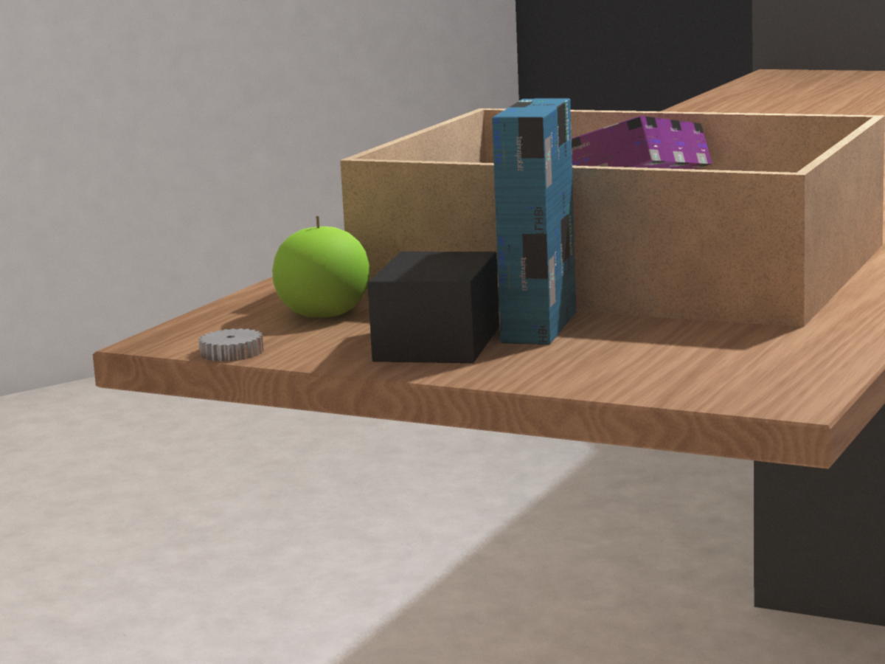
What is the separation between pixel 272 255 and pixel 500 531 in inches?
65.52

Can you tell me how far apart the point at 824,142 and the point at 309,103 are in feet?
11.293

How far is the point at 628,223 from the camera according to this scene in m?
1.470

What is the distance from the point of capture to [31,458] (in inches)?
164.75

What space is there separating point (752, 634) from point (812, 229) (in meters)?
1.778

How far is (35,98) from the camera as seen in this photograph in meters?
4.584

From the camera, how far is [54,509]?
3.850m

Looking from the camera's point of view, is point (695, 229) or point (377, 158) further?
point (377, 158)

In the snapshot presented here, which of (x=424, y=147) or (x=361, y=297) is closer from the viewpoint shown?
(x=361, y=297)

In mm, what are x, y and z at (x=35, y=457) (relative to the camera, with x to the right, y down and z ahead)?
(-931, 286, 4194)

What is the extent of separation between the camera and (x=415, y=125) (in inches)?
205.72

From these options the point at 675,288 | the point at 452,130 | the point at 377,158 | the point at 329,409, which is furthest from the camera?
the point at 452,130

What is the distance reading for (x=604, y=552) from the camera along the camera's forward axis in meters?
3.476

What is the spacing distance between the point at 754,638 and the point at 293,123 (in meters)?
2.396

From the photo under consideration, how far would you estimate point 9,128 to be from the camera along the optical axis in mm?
4563

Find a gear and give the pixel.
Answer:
(231, 344)

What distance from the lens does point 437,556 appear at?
3.497 meters

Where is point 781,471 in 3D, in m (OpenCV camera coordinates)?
(0.575, 0.237, 3.116)
